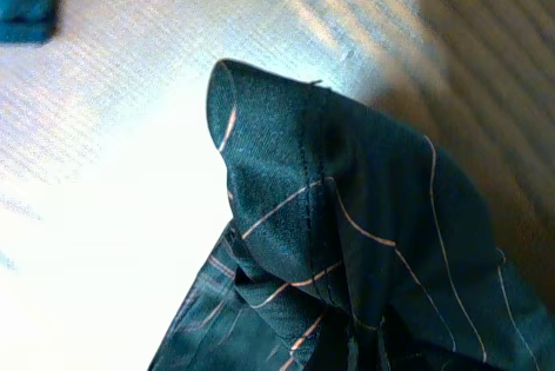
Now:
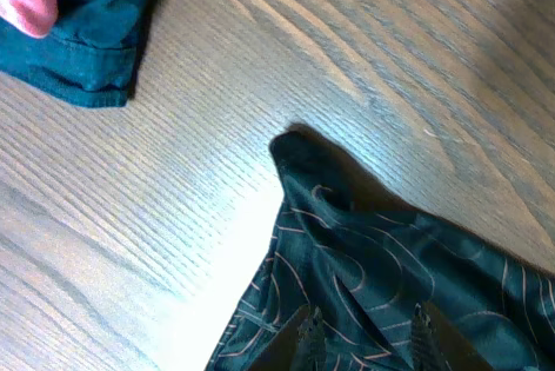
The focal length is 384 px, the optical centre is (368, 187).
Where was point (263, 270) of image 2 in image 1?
[226, 236]
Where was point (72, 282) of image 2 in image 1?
[4, 244]
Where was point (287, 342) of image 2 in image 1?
on the gripper
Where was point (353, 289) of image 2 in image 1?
moved
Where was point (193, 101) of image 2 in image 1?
[138, 41]
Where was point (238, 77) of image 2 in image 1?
[191, 13]
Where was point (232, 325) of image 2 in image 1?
[192, 292]
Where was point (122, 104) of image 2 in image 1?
[46, 39]
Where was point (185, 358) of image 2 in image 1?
[141, 325]
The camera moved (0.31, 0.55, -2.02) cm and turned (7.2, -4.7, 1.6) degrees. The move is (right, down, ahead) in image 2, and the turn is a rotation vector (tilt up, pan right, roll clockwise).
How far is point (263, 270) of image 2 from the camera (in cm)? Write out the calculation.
In image 1: (226, 236)
Lens distortion: small
Corrected for the turn = (226, 236) rotated by (-7.2, 4.7, -1.6) degrees = (260, 288)
Shift in y = 288 - 270 = 18 px
Pixels from centre = 288 - 187 = 101 px
Depth = (focal length · move down - pixels from centre · move ahead) / shift = (384 · 0.55 - 101 · (-2.02)) / 18 = (211.2 - (-204.02)) / 18 = 415.22 / 18 = 23.1 cm
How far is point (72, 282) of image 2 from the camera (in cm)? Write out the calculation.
In image 1: (4, 244)
Lens distortion: small
Corrected for the turn = (4, 244) rotated by (-7.2, 4.7, -1.6) degrees = (53, 298)
Shift in x = 53 - 72 = -19 px
Pixels from centre = 53 - 368 = -315 px
Depth = (focal length · move right - pixels from centre · move ahead) / shift = (384 · 0.31 - (-315) · (-2.02)) / (-19) = (119.04 - 636.3) / (-19) = -517.26 / (-19) = 27.2 cm
